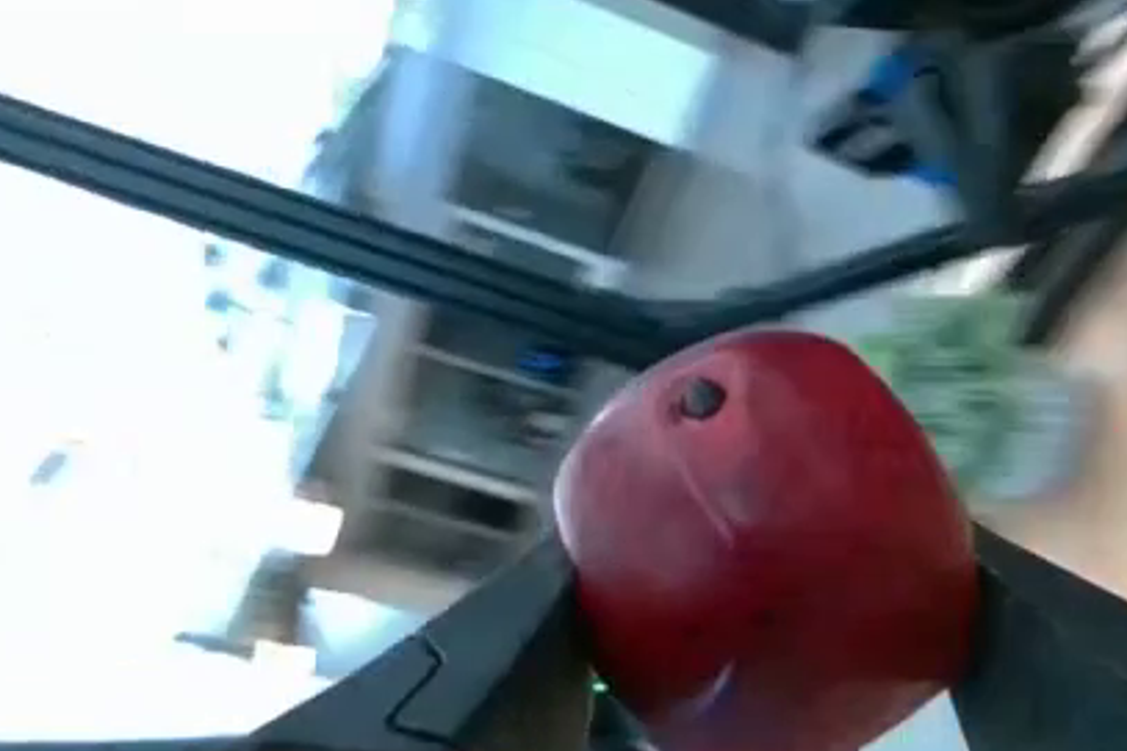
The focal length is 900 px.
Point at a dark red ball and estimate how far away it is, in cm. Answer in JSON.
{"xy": [771, 552], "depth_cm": 7.8}
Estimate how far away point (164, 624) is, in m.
4.320
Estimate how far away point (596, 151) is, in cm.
475.2
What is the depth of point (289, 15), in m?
3.932
